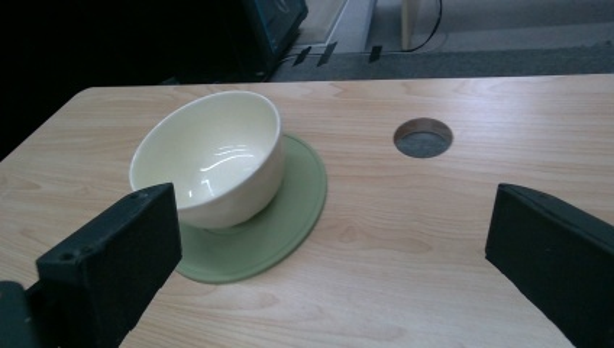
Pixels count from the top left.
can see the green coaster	yes
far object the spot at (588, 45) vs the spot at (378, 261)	the spot at (588, 45)
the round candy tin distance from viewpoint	round candy tin not found
